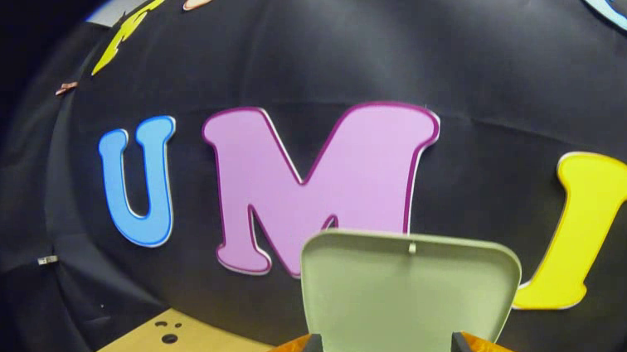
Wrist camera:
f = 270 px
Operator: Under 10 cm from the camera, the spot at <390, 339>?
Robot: No.
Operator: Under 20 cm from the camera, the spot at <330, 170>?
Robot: No.
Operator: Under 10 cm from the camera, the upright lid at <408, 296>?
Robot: No.
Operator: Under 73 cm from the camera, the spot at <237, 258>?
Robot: Yes.
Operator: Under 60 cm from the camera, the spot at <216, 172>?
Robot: Yes.
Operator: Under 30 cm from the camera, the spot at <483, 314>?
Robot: Yes.
